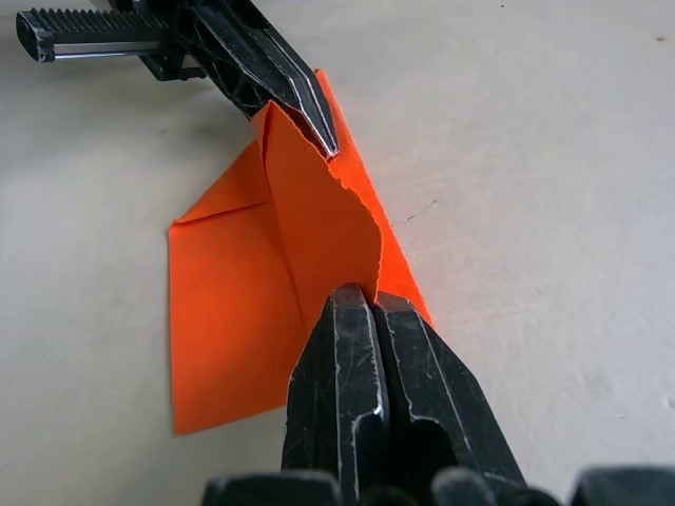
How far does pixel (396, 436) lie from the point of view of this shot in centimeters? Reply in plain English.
In camera coordinates, pixel (396, 436) has a depth of 6.0 centimeters.
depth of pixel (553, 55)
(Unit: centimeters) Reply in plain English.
The estimated depth of pixel (553, 55) from the camera is 18.2 centimeters.
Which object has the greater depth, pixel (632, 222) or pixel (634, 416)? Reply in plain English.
Between pixel (632, 222) and pixel (634, 416), the greater distance from the camera belongs to pixel (632, 222).
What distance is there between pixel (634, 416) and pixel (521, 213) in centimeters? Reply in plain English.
distance from pixel (634, 416) to pixel (521, 213) is roughly 6.6 centimeters
